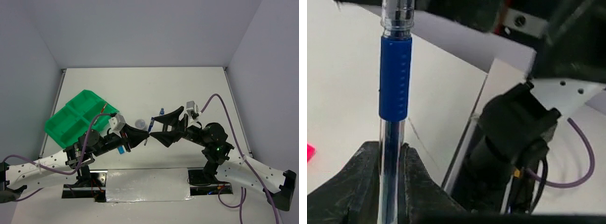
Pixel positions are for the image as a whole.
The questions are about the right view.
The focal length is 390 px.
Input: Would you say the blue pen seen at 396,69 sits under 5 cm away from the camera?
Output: no
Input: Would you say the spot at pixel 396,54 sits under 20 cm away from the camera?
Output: yes
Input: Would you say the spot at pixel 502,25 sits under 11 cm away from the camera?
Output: no
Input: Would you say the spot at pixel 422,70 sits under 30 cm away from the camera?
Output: no
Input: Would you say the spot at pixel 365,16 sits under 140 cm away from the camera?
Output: yes
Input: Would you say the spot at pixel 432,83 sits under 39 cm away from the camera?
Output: no
